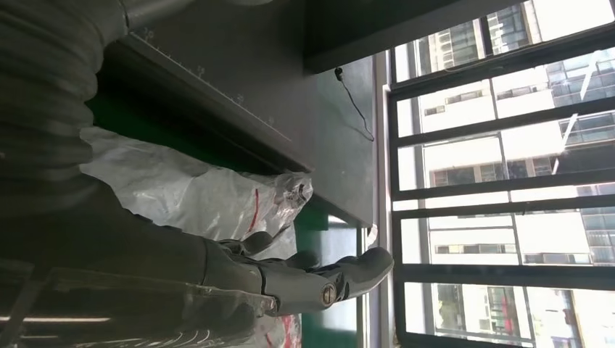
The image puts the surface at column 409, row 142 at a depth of 263 centimetres.
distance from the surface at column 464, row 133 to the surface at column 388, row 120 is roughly 64 centimetres
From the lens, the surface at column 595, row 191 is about 208 centimetres away.
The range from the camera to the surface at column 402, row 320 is 220 centimetres.
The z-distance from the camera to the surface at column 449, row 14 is 32 centimetres.
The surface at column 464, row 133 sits 254 centimetres from the camera.
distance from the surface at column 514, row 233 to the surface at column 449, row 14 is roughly 243 centimetres
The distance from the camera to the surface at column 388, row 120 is 253 centimetres.
